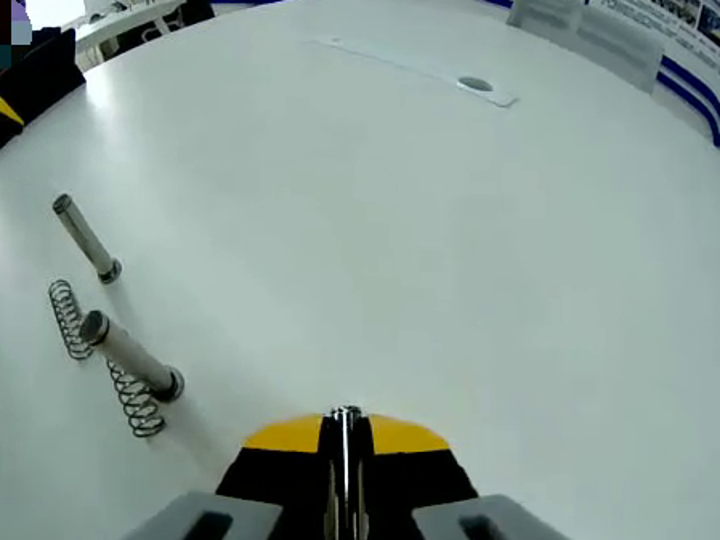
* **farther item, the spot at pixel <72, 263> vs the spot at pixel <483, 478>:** the spot at pixel <72, 263>
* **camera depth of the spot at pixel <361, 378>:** 13.4 centimeters
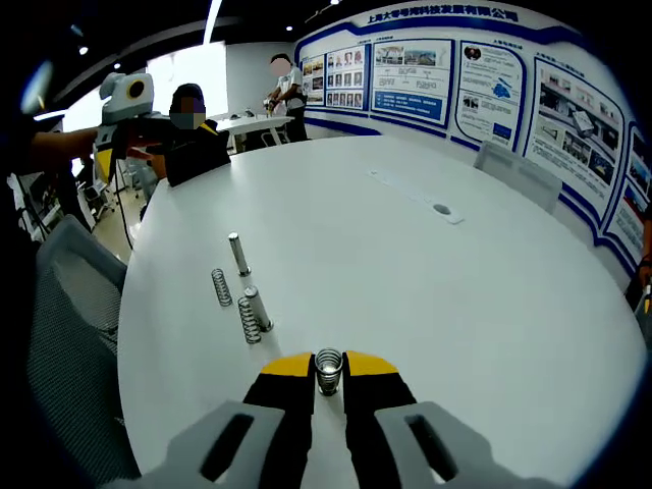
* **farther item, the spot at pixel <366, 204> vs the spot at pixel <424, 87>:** the spot at pixel <424, 87>
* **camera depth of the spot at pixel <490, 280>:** 25.1 centimeters
